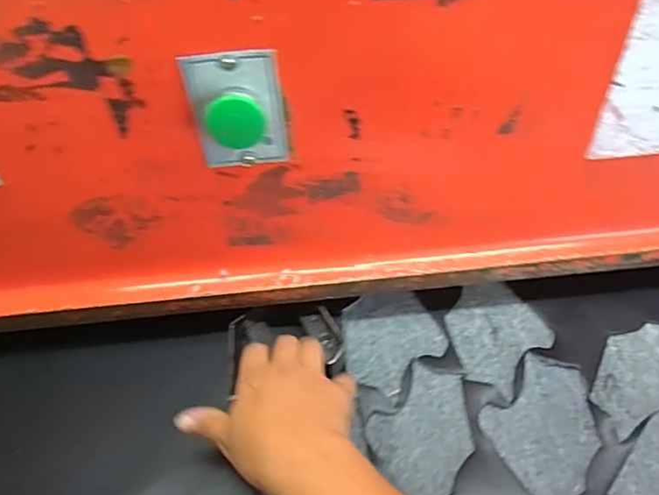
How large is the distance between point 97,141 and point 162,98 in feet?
0.201

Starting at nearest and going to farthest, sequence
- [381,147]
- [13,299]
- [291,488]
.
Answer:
1. [291,488]
2. [381,147]
3. [13,299]

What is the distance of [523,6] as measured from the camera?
1.173ft

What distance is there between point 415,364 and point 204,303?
0.207 meters

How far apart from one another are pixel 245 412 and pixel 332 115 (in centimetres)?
22.2

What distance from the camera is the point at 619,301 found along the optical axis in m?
0.556

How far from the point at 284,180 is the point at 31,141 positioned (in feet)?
0.593

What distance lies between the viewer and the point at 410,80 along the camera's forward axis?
0.391 m

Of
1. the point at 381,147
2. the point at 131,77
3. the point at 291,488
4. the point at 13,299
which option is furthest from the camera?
the point at 13,299

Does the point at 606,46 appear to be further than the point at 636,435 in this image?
No

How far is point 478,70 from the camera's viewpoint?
1.277ft

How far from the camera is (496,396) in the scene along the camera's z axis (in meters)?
0.493

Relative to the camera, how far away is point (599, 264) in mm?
518

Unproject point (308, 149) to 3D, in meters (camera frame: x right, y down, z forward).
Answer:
(-0.015, -0.074, 0.426)

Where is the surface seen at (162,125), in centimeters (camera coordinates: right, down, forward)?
(-11.8, -8.6, 40.5)

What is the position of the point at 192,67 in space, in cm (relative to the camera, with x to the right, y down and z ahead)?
(-8.8, -11.6, 36.7)

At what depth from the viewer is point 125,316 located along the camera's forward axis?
52.3cm

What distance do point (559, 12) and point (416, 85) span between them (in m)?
0.104

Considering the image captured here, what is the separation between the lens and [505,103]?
40.9cm

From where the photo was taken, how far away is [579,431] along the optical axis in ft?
1.541

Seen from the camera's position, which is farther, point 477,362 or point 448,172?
point 477,362

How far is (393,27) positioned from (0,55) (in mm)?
241

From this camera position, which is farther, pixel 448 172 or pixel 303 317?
pixel 303 317
